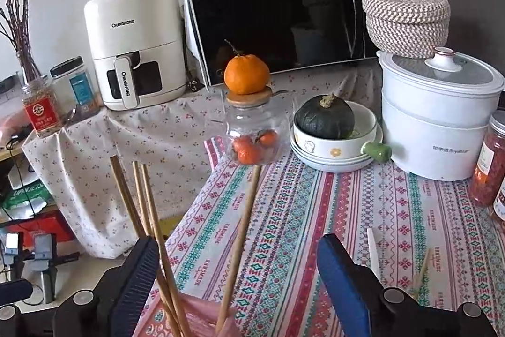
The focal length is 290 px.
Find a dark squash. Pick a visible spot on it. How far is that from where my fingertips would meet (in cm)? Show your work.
Where the fingertips would meet: pixel (241, 244), depth ≈ 12.9 cm
Dark squash: pixel (327, 117), depth ≈ 44.9 cm
Forward = object depth - fingertip depth = 44.9 - 12.9 = 32.0 cm
Right of the fingertips ≈ 14.1 cm
Down from the fingertips ≈ -11.3 cm
Straight-line distance = sqrt(forward^2 + right^2 + down^2) = sqrt(32.0^2 + 14.1^2 + (-11.3)^2) = 36.7 cm
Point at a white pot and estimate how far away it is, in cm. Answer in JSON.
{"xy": [428, 149], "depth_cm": 37.5}
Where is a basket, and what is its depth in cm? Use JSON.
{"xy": [407, 22], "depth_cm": 35.2}
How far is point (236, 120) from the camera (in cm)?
51.1
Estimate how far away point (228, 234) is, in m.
0.407
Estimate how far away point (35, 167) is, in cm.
65.2
